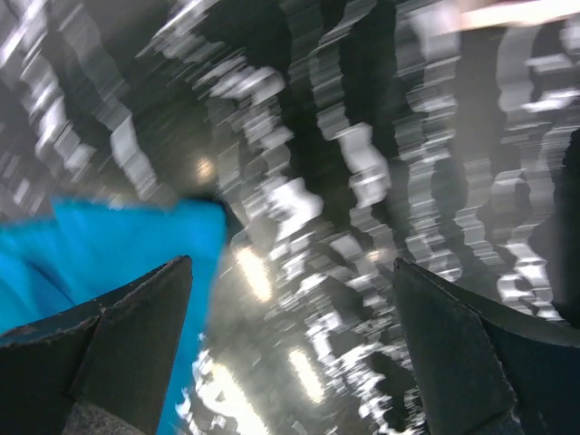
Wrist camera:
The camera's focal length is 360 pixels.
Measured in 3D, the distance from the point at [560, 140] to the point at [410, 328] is 16.2 centimeters.
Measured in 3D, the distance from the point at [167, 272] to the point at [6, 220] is 22.0 centimeters.
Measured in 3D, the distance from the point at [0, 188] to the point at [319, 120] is 23.3 centimeters.
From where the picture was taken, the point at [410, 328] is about 12.9 centimeters away.
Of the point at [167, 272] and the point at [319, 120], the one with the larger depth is the point at [319, 120].
